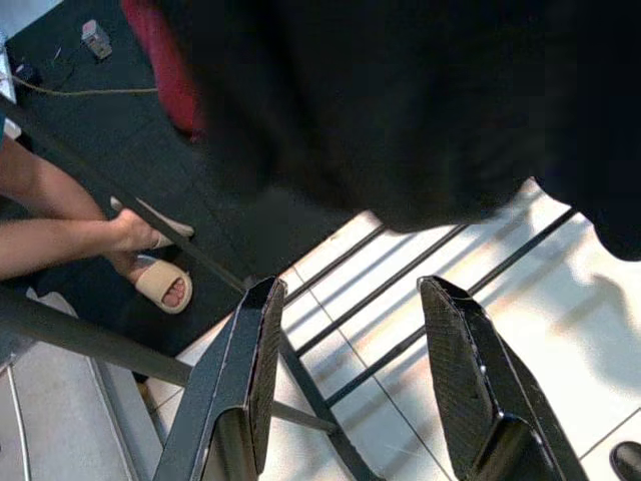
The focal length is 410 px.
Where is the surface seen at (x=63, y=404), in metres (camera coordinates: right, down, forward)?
(-0.401, 0.249, 0.627)

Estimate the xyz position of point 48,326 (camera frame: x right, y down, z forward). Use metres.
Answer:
(-0.162, 0.049, 0.239)

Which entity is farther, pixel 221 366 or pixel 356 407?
pixel 356 407

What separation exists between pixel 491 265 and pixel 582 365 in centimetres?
23.3

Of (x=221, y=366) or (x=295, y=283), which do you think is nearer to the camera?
(x=221, y=366)

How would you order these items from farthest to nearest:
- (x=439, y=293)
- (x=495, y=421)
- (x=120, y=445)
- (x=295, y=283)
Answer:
1. (x=295, y=283)
2. (x=120, y=445)
3. (x=439, y=293)
4. (x=495, y=421)

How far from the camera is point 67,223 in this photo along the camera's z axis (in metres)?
0.815

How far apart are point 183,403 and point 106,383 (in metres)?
0.729

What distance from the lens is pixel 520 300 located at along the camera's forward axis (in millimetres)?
775

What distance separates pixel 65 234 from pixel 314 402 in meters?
0.580

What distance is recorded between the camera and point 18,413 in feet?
2.066

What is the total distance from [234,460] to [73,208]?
93.1cm

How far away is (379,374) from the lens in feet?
2.591

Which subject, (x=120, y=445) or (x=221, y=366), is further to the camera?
(x=120, y=445)

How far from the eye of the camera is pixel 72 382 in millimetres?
650

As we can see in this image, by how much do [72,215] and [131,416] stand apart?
0.434 meters

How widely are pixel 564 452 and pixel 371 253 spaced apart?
86.1 centimetres

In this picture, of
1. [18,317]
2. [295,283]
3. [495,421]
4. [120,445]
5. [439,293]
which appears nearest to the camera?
[495,421]

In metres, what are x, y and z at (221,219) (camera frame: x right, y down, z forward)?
(-0.272, -0.063, 1.097)

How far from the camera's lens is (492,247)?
0.836m

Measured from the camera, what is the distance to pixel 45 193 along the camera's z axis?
31.45 inches

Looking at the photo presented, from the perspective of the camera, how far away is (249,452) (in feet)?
0.237

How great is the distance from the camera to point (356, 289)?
0.888m
